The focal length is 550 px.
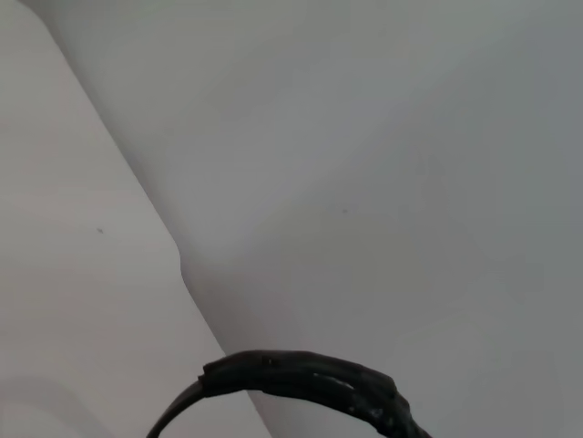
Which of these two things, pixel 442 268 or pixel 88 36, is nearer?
pixel 442 268

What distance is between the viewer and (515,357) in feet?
1.37

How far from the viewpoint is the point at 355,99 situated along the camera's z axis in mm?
506

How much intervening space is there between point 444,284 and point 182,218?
10.89 inches

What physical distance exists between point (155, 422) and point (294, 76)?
33.7 centimetres

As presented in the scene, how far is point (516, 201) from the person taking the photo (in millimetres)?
431

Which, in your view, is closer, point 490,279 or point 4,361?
point 4,361

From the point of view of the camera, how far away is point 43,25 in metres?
0.71

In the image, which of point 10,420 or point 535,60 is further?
point 535,60

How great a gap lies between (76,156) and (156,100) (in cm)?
12.4

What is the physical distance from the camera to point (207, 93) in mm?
586

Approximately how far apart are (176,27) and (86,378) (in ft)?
1.36

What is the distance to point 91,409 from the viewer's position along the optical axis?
0.33m

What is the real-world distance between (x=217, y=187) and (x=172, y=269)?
98 millimetres

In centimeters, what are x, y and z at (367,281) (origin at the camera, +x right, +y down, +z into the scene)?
(6.0, 5.3, 47.7)

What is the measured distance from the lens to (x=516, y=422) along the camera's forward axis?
1.345 ft

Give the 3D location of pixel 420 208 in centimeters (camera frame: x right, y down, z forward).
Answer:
(10.3, -1.0, 46.5)

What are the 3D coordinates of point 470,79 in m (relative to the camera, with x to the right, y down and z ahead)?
(0.143, -0.116, 0.460)

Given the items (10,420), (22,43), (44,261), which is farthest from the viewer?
(22,43)

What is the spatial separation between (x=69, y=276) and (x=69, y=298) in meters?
0.02

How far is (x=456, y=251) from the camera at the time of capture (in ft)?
1.47

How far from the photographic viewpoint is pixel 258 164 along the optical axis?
54.5cm

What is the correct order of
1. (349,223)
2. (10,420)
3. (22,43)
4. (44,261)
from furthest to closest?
1. (22,43)
2. (349,223)
3. (44,261)
4. (10,420)
